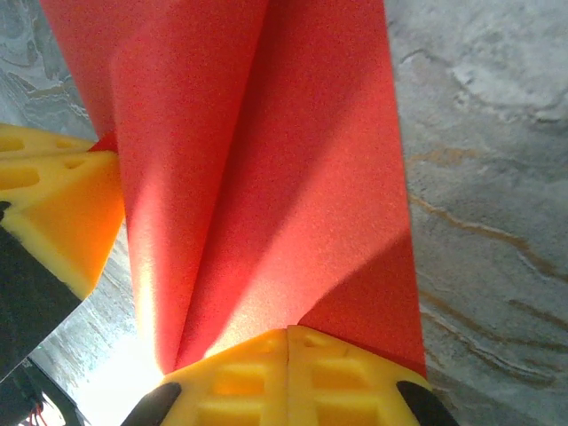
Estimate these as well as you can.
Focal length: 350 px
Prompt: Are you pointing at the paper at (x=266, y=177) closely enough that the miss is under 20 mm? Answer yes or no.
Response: no

